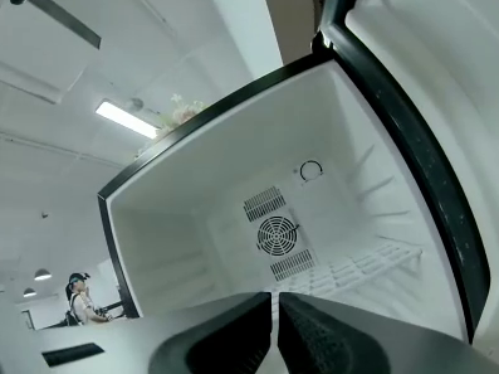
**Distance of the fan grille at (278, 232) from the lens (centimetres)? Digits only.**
38.6

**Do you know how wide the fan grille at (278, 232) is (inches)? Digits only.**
3.1

